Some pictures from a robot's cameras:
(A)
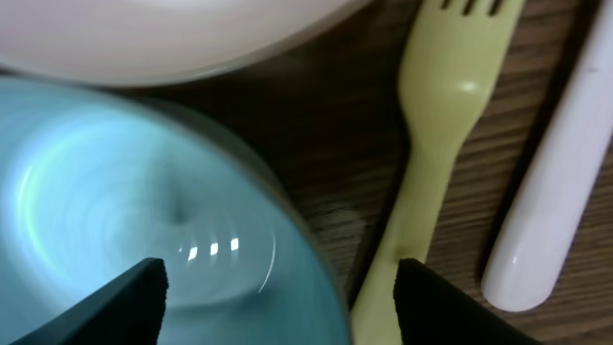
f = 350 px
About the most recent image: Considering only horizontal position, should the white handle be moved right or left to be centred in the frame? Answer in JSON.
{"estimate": "left"}
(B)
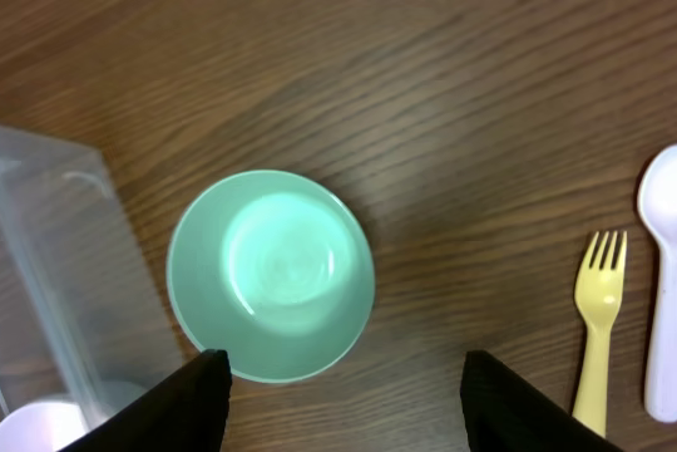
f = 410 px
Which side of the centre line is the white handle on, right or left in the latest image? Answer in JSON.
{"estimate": "right"}
